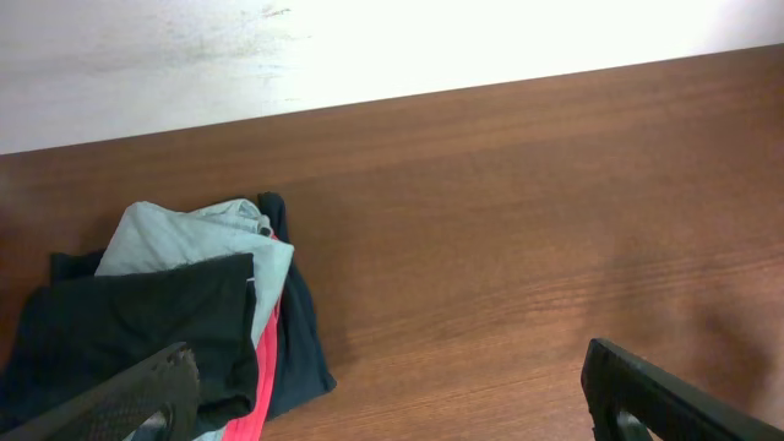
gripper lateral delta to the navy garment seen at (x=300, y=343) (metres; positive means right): -0.094
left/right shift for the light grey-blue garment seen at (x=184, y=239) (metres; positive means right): -0.200
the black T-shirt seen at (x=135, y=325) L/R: left
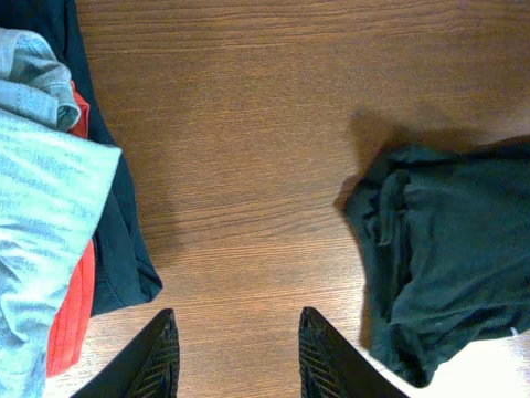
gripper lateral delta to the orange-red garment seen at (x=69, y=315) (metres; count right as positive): -0.130
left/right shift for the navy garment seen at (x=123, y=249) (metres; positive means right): -0.095
